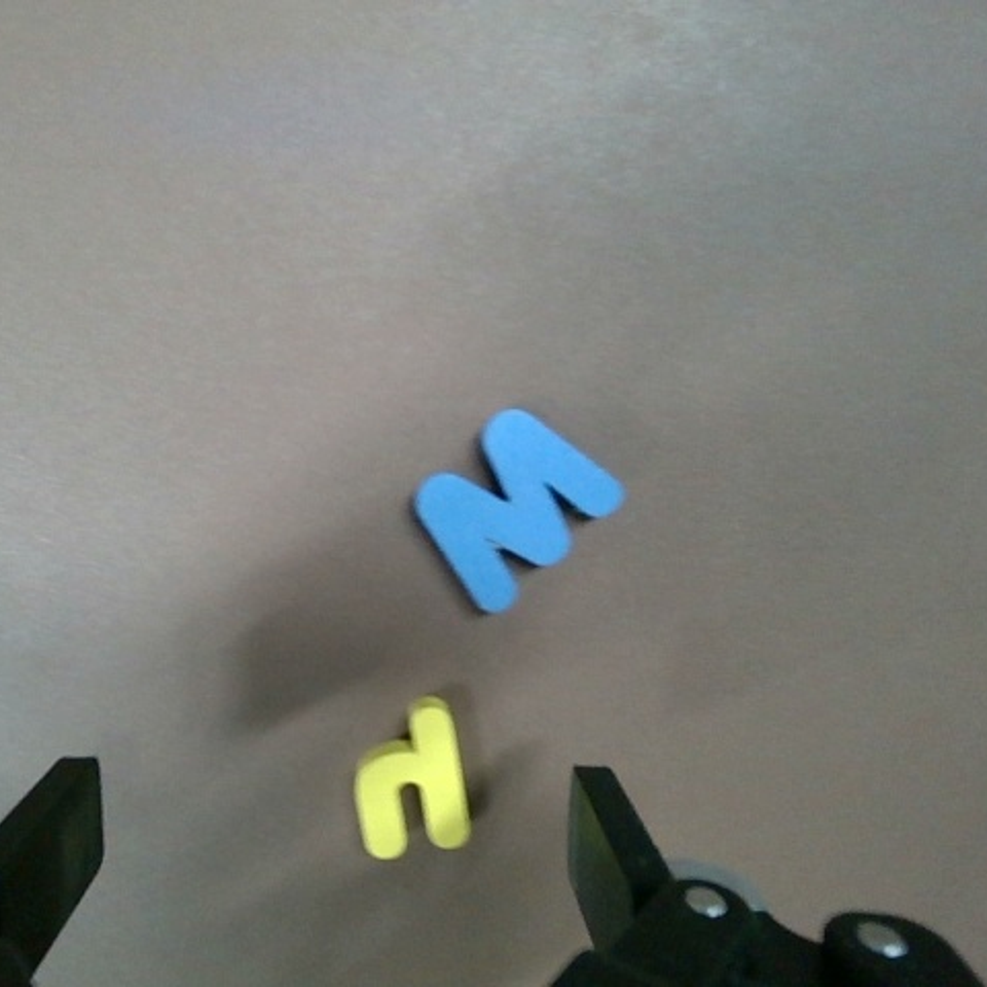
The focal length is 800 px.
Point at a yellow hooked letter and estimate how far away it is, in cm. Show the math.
Pixel: (416, 778)
Endpoints: (354, 787), (463, 769)
Apparent size = sqrt((463 - 354)^2 + (787 - 769)^2) = 110 px
Physical size ≈ 2.4 cm
Distance from the camera = focal length * physical size / apparent size = 800 * 2.4 / 110 = 17.5 cm
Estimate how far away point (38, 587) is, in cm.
17.4
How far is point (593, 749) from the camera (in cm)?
18.1
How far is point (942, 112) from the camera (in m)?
0.161
